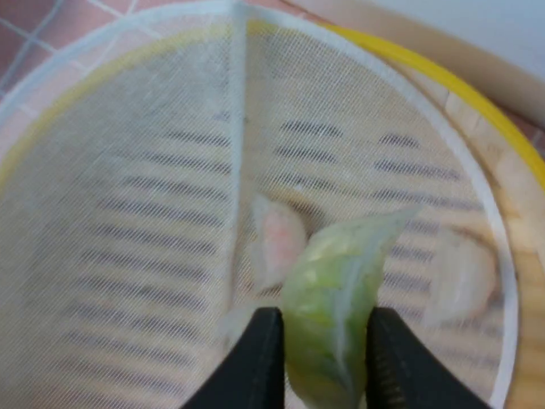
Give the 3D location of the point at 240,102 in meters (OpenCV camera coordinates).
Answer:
(-0.013, -0.044, 0.223)

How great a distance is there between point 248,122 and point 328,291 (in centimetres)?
12.3

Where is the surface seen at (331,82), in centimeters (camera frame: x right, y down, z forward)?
(2.5, -5.1, 21.7)

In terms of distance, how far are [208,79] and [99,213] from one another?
78 mm

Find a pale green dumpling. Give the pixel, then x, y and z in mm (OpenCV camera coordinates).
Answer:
[338, 263], at (16, 14, 123)

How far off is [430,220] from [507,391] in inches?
3.06

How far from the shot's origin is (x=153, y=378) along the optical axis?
240 mm

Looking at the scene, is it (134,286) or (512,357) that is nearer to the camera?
(512,357)

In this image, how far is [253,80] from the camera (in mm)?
218

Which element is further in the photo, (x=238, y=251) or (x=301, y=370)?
(x=238, y=251)

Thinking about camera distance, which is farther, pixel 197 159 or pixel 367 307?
pixel 197 159

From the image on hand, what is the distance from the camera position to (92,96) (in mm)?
228

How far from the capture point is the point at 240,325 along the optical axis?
23.3 cm

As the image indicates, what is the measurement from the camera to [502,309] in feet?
0.69

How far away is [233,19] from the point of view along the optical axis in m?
0.21

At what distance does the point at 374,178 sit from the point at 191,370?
12.2 cm

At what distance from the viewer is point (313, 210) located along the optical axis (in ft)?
0.76

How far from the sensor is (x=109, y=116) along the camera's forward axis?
0.754ft
